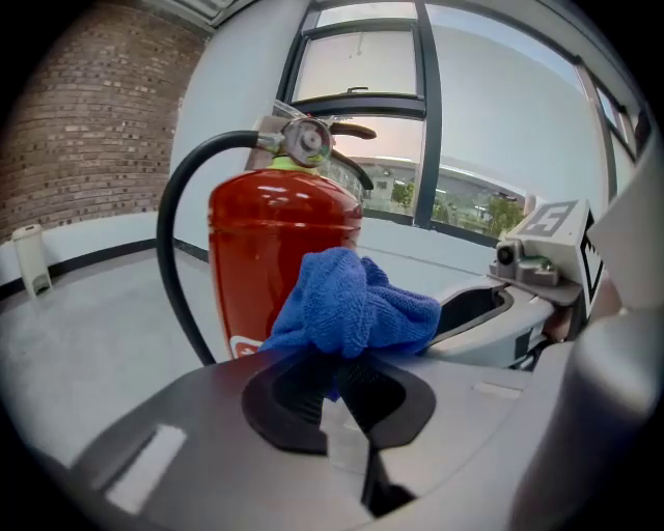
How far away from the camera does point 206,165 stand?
74.0 cm

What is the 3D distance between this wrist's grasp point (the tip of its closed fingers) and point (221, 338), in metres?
0.49

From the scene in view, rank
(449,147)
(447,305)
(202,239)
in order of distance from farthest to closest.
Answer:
(202,239) → (449,147) → (447,305)

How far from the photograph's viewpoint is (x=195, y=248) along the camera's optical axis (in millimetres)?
937

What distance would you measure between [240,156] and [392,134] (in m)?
0.85

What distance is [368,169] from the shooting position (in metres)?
0.79

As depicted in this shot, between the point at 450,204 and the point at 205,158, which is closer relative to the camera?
the point at 205,158

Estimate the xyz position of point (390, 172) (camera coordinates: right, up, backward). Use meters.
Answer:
(0.323, 0.486, -0.747)

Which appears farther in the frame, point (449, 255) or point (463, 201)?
point (463, 201)

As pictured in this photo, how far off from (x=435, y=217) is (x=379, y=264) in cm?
46.3

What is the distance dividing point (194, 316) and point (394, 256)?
75.2 centimetres

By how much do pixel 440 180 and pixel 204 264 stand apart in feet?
4.86

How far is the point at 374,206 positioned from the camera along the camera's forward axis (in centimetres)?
81.7

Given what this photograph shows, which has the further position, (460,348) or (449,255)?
(449,255)

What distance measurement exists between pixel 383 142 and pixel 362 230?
24.35 inches

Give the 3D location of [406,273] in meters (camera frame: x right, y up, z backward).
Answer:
(0.257, -0.037, -0.502)

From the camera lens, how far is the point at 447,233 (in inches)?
25.59

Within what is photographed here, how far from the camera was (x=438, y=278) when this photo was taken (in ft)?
1.53

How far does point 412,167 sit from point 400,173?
0.07m

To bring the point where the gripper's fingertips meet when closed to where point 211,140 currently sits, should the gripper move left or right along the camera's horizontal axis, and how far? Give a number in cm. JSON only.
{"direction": "left", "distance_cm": 8.9}

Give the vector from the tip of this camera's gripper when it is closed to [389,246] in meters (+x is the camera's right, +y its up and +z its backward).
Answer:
(0.188, 0.107, -0.392)

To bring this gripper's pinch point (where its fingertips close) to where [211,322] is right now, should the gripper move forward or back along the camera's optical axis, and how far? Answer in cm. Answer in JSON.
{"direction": "forward", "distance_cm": 34.4}

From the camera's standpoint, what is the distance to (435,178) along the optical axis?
0.59 meters

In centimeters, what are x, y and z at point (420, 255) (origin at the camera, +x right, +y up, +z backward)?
(29.5, 2.2, -47.3)

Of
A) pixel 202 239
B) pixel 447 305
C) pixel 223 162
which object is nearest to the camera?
pixel 447 305

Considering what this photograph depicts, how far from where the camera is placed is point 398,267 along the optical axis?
1.661 ft

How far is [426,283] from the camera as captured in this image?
0.48 meters
